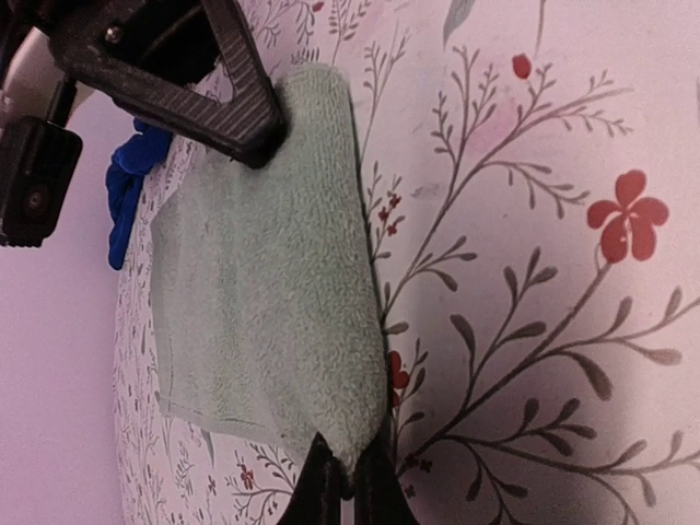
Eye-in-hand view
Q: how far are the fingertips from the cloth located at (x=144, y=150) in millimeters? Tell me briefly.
My estimate: 353 millimetres.
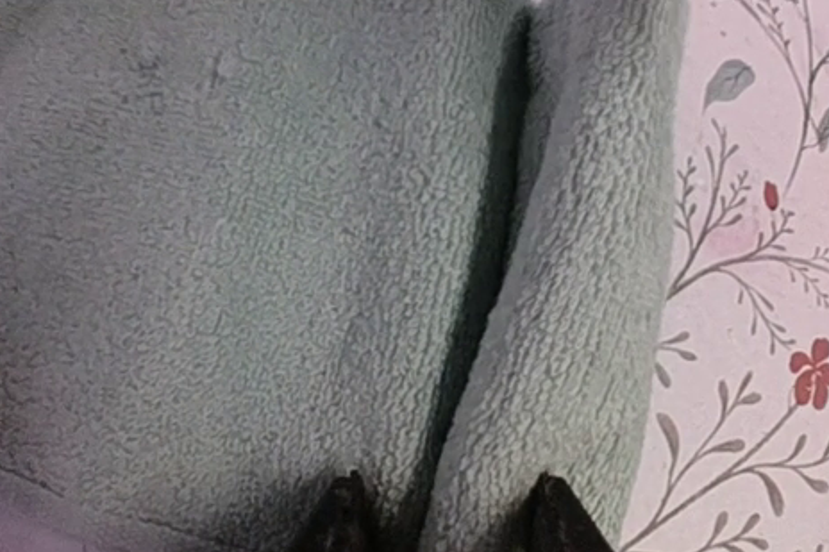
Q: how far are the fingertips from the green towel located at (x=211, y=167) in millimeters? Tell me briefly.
My estimate: 74 millimetres.
